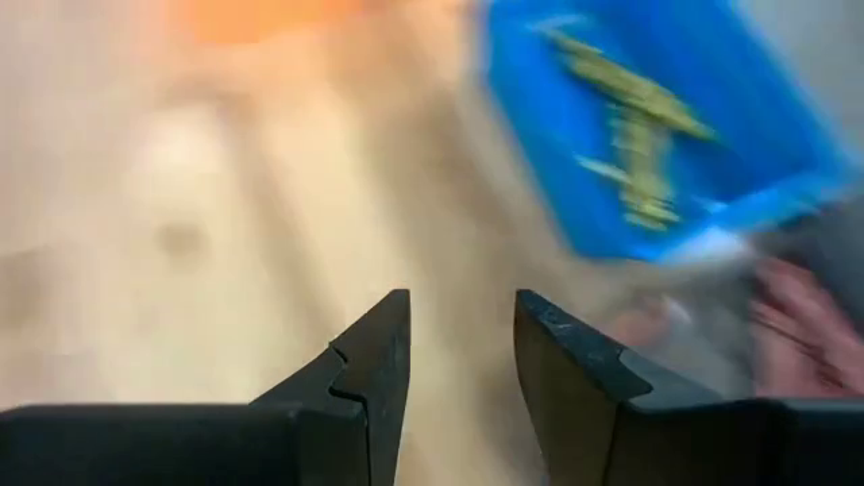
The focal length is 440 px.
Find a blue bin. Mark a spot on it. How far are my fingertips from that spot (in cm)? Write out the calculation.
Where the fingertips would meet: pixel (472, 315), depth ≈ 10.9 cm
Blue bin: pixel (751, 180), depth ≈ 21.3 cm
Forward = object depth - fingertip depth = 21.3 - 10.9 = 10.4 cm
Right of the fingertips ≈ 14.7 cm
Down from the fingertips ≈ -4.8 cm
Distance = √(forward² + right² + down²) = √(10.4² + 14.7² + (-4.8)²) = 18.6 cm
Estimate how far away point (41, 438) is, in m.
0.03
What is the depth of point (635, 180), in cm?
21.4
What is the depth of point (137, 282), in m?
0.19
